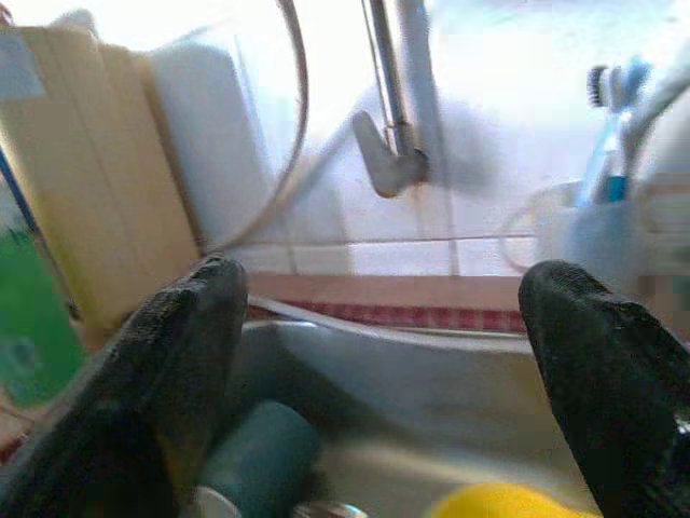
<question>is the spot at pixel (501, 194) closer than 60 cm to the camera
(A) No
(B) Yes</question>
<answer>(B) Yes</answer>
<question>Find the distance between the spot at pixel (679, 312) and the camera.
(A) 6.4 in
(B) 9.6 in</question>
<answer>(B) 9.6 in</answer>
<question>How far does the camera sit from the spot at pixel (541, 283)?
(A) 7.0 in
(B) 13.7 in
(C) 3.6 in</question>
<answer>(C) 3.6 in</answer>
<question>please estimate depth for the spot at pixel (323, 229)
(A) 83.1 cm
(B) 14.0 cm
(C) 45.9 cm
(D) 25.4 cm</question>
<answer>(C) 45.9 cm</answer>
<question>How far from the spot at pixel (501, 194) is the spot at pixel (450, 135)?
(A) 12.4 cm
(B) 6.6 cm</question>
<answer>(B) 6.6 cm</answer>
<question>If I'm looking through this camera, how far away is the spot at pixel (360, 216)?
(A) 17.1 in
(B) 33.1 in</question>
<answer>(A) 17.1 in</answer>
